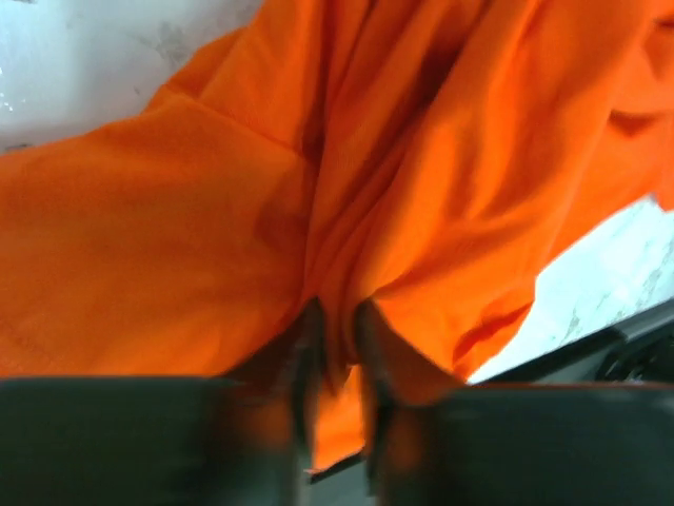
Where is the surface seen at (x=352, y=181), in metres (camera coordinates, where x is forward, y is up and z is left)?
(0.128, 0.023, -0.003)

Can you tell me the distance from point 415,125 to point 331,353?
3.02 inches

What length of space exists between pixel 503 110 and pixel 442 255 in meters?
0.05

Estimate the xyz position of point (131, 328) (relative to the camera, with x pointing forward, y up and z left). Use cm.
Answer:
(12.6, -2.3, 6.5)

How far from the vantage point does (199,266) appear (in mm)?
128

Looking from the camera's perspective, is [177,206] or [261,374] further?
[177,206]

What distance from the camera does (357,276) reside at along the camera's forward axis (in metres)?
0.13

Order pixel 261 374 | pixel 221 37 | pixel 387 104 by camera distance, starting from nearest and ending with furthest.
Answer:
pixel 261 374 → pixel 221 37 → pixel 387 104

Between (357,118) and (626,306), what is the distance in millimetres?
353

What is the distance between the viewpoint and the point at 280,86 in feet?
0.36

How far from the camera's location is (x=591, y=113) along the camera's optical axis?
140 millimetres

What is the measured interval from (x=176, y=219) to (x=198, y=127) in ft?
0.09

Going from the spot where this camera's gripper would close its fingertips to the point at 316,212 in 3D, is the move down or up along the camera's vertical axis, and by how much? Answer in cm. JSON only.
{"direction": "up", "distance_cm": 3.2}

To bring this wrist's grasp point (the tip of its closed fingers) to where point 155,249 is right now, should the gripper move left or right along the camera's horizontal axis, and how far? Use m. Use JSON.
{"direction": "left", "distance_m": 0.052}

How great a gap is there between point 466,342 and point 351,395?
0.314 ft

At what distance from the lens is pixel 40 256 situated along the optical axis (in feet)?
0.34

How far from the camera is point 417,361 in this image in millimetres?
90

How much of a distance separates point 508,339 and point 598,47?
5.82 inches

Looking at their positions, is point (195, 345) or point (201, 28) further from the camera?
point (195, 345)

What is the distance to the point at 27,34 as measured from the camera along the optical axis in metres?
0.08

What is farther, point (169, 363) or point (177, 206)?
point (169, 363)

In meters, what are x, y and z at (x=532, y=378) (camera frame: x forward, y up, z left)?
(0.348, -0.105, -0.161)

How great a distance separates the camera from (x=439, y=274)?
0.484ft

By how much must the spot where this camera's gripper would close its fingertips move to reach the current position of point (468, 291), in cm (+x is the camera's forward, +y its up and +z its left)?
(1.1, 0.4, -5.0)

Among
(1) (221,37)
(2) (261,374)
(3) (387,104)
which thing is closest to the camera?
(2) (261,374)

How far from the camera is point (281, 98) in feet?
0.37

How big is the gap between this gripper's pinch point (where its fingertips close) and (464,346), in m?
0.10
